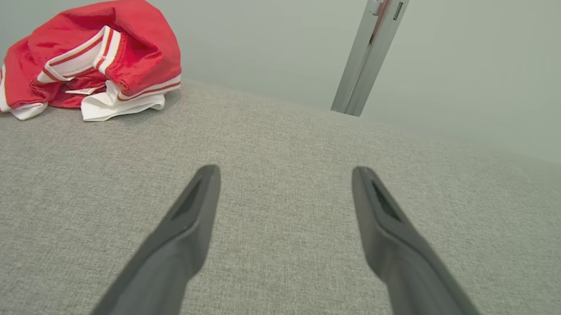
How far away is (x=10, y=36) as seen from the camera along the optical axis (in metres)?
0.707

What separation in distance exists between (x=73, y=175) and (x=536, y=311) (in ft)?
1.190

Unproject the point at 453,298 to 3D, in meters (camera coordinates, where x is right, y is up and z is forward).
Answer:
(0.033, -0.027, 0.063)

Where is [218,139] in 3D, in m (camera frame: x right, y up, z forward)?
(-0.062, 0.018, 0.326)

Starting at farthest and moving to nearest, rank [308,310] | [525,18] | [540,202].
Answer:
[525,18], [540,202], [308,310]

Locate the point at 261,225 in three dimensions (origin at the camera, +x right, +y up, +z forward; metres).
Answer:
(-0.015, -0.051, 0.247)

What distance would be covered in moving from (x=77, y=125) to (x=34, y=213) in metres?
0.111

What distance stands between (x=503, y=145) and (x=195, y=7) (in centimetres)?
80.5

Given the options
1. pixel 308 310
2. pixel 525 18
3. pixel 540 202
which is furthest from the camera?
pixel 525 18

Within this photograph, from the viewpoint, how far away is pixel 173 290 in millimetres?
71

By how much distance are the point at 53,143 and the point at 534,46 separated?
0.878m

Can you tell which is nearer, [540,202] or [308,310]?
[308,310]

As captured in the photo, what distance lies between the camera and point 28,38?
0.343 m

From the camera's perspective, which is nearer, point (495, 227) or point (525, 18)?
point (495, 227)

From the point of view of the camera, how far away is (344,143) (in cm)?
38.0

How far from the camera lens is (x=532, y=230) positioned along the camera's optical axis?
0.324 meters

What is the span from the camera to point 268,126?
37.3 centimetres

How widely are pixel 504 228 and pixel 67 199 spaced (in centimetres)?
37.7

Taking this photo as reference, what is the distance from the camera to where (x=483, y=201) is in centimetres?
34.6

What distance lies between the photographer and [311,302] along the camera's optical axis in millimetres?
208

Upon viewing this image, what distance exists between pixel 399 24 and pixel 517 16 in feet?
0.781

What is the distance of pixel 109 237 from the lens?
0.693ft

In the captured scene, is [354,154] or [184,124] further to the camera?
[354,154]
